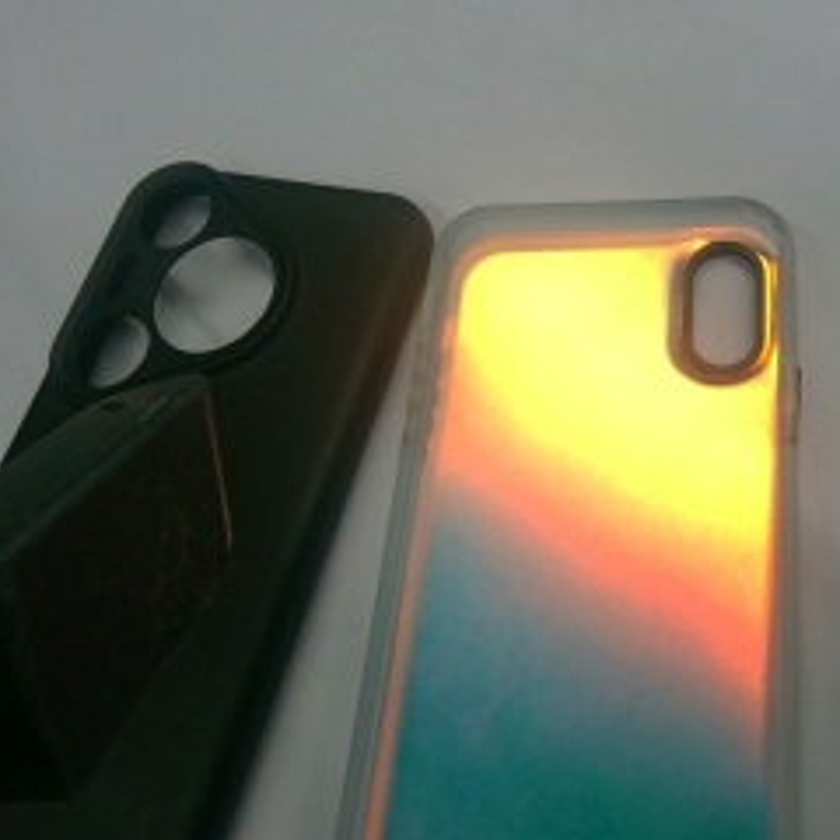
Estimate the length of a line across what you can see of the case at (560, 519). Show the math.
Real span ≈ 7.7 cm
Edge pixels: (392, 518), (791, 521)
Span in the image = √((791 - 392)² + (521 - 518)²) = 399 px
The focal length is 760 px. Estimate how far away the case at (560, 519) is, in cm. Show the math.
Depth = focal length × real span / span in the image = 760 × 7.7 / 399 = 14.7 cm
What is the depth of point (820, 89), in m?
0.17
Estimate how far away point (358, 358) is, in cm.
15.7
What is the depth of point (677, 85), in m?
0.18
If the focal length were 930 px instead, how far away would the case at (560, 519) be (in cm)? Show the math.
Depth = focal length × real span / span in the image = 930 × 7.7 / 399 = 17.9 cm
